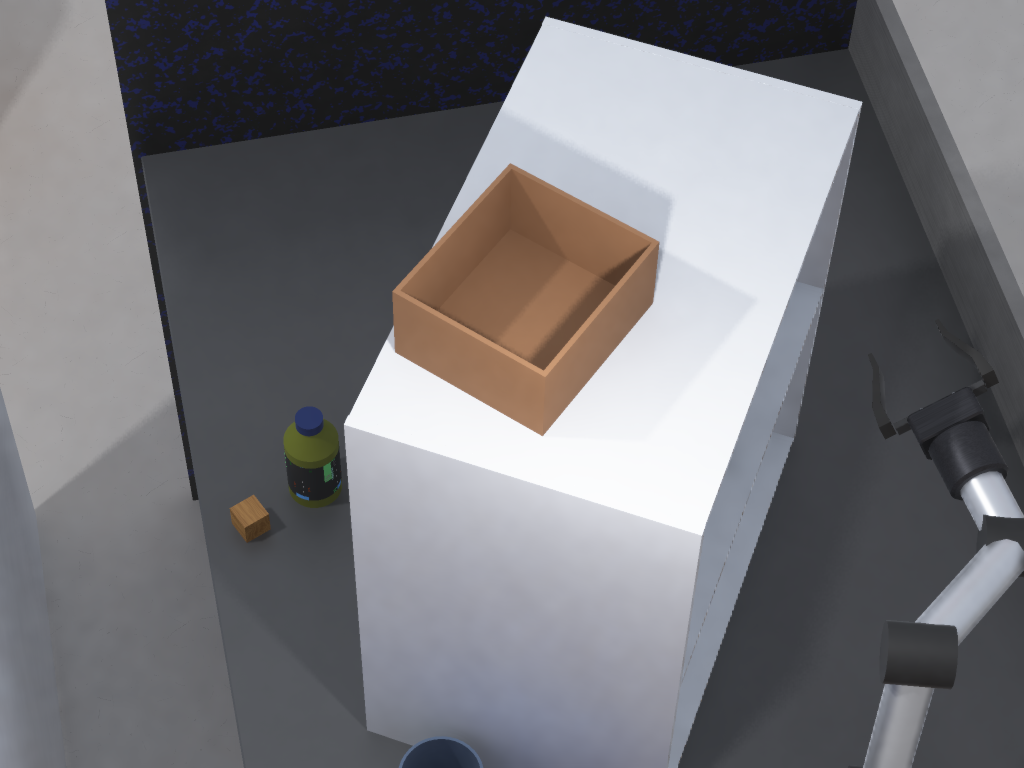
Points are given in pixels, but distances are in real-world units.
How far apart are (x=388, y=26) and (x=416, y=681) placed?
0.873m

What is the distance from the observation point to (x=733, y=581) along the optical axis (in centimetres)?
249.9

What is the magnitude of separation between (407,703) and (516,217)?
1.789ft

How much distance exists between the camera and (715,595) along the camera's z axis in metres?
2.488

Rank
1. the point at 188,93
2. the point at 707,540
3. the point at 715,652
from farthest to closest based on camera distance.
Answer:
1. the point at 188,93
2. the point at 715,652
3. the point at 707,540

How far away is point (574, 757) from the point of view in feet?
7.488

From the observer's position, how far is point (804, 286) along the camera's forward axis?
2.392m

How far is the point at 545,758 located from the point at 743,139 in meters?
0.645

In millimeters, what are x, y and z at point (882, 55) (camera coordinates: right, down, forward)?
(455, -403, 2850)

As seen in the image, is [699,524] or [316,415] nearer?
[699,524]

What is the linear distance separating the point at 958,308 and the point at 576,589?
2.906ft

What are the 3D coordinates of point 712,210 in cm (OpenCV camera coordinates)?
(18.1, -15.7, 209.7)

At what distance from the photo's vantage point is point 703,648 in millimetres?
2450

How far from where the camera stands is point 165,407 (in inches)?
140.88

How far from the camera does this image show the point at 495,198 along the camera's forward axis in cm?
201.1

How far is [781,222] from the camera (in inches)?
82.26

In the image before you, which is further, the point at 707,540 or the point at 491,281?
the point at 707,540
